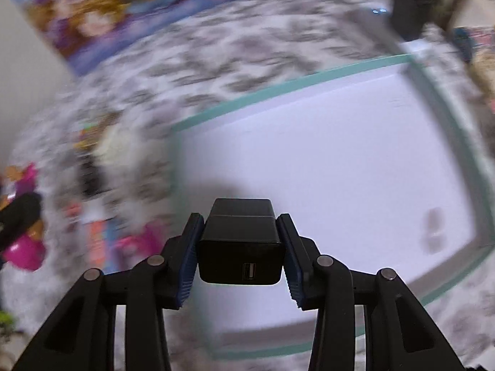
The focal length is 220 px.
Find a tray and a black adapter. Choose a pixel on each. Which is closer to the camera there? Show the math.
Tray: at (359, 150), depth ≈ 18.2 cm
Black adapter: at (240, 247), depth ≈ 9.0 cm
Depths: 9.0 < 18.2
Answer: black adapter
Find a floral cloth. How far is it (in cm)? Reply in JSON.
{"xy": [228, 51], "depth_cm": 28.4}
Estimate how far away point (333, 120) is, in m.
0.200
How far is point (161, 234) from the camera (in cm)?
21.1
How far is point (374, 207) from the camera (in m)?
0.160
